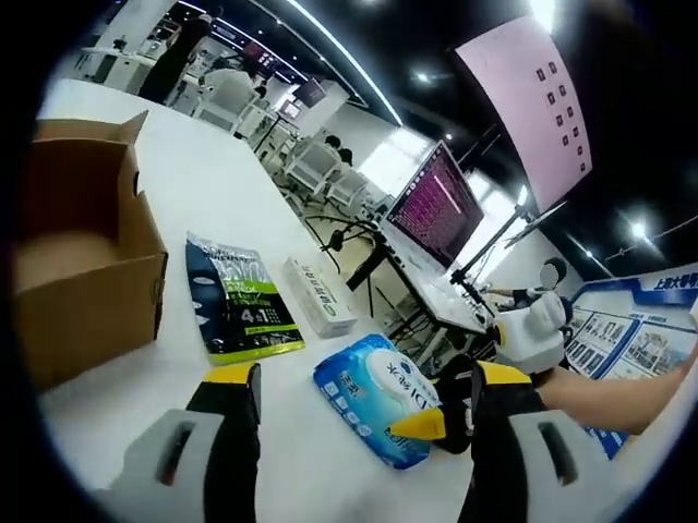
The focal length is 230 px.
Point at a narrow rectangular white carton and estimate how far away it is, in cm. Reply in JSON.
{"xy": [320, 296], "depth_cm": 29.3}
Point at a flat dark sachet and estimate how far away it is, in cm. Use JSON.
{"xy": [240, 300], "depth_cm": 21.7}
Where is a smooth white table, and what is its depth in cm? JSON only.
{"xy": [207, 196], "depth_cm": 31.2}
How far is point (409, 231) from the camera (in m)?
0.529
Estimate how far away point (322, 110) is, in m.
4.812
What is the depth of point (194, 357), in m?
0.136
